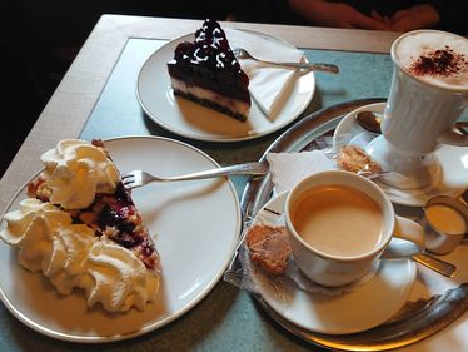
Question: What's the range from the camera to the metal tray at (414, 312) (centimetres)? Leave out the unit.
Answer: 44.3

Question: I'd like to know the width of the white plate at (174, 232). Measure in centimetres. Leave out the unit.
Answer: 20.4

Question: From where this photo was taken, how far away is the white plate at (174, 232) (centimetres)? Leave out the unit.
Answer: 49.5

